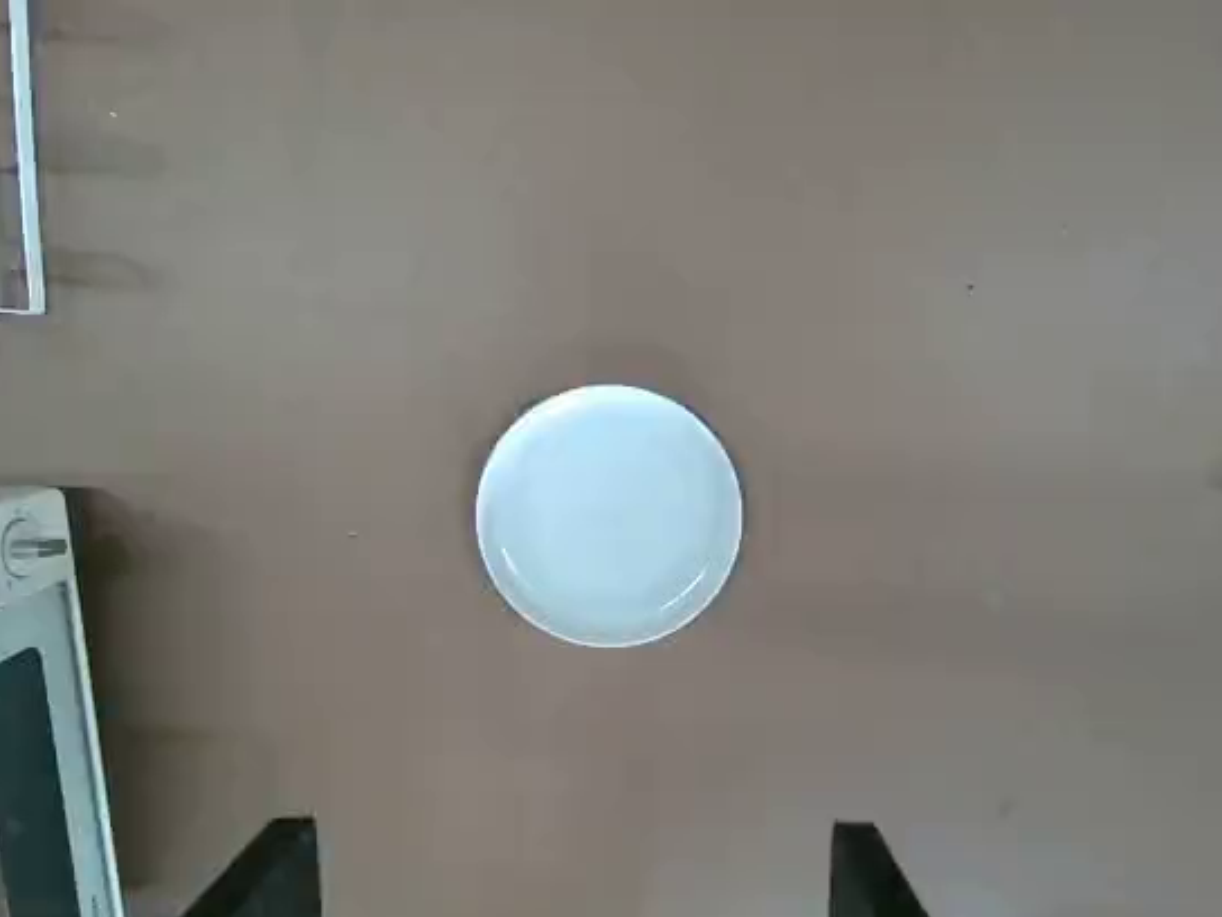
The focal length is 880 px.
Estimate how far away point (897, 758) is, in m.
0.67
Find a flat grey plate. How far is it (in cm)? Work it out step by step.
Pixel: (612, 515)
Opposite edges: (475, 516), (744, 516)
Span in the image = 744 - 475 = 269 px
Physical span ≈ 18.9 cm
Distance from the camera = focal length · physical span / span in the image = 880 · 18.9 / 269 = 61.8 cm
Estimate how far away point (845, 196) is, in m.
0.58
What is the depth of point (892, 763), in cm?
67.3
